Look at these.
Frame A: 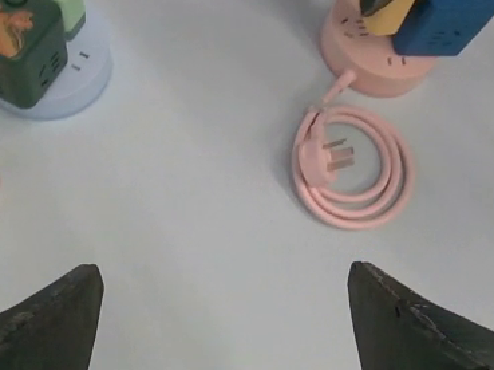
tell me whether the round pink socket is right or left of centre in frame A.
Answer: right
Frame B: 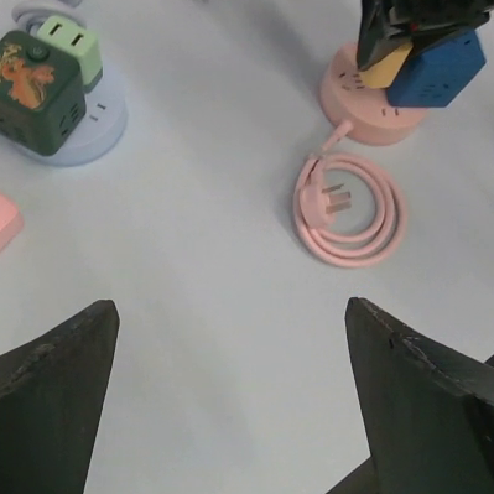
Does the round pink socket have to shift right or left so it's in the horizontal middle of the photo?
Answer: left
